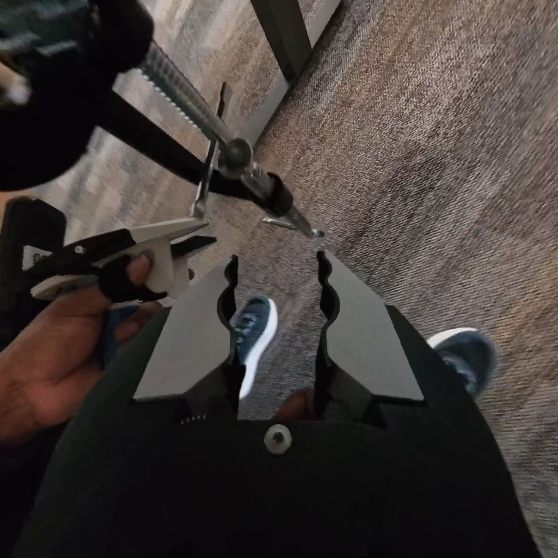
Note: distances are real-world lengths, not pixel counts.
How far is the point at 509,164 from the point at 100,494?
29.86 inches

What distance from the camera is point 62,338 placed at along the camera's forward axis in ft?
0.563

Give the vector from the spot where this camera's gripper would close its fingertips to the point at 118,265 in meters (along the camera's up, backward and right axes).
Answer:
(-0.003, -0.041, -0.132)

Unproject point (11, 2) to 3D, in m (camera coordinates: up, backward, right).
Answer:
(0.075, -0.063, -0.072)

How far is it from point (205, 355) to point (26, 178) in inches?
3.39

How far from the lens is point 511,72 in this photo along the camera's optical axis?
52.1cm

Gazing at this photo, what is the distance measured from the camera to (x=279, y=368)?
68.2cm

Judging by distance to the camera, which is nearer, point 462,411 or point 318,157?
point 462,411

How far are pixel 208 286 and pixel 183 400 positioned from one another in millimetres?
51

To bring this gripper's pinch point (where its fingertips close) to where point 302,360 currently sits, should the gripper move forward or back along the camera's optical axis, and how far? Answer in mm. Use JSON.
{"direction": "forward", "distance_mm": 502}

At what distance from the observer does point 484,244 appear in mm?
507

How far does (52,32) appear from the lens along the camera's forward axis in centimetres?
6.9

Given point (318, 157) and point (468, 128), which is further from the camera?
point (318, 157)

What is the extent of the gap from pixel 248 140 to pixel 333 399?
88.5 cm

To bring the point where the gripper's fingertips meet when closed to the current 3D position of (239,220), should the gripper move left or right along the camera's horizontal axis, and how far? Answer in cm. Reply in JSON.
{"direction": "left", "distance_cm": 13.6}

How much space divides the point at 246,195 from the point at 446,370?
0.140 metres

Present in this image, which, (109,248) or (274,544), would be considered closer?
(274,544)

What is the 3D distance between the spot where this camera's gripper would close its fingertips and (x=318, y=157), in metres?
0.664

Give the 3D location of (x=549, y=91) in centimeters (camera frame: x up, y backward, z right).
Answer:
(39.1, -48.9, 56.5)

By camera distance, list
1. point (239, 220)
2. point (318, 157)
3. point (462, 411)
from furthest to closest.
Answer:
point (239, 220), point (318, 157), point (462, 411)

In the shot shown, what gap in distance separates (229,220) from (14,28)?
777 millimetres

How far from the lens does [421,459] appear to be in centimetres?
4.9

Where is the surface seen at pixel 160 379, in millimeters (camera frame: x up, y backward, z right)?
(-28, -66, -33)

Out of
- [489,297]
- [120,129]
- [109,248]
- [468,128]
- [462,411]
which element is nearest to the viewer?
[462,411]

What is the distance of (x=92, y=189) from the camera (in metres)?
1.255

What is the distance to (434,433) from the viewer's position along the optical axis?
0.056 metres

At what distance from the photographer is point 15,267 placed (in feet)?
0.657
